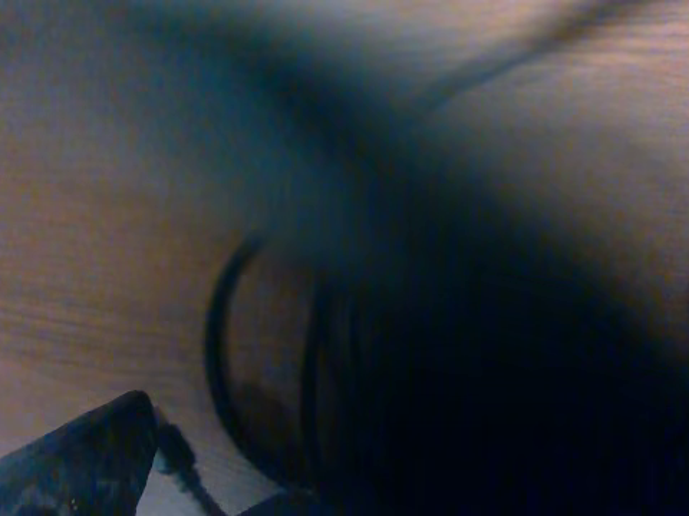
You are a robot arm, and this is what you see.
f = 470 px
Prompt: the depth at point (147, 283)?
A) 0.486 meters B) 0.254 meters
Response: B) 0.254 meters

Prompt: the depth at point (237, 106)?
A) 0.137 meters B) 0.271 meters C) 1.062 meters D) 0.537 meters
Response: B) 0.271 meters

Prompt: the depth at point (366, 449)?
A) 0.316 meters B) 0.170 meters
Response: B) 0.170 meters

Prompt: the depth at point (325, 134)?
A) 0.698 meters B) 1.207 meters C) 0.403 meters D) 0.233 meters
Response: D) 0.233 meters

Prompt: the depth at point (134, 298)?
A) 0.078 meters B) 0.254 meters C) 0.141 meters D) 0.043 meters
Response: B) 0.254 meters

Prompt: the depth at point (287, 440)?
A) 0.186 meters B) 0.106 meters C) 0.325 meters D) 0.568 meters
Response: A) 0.186 meters

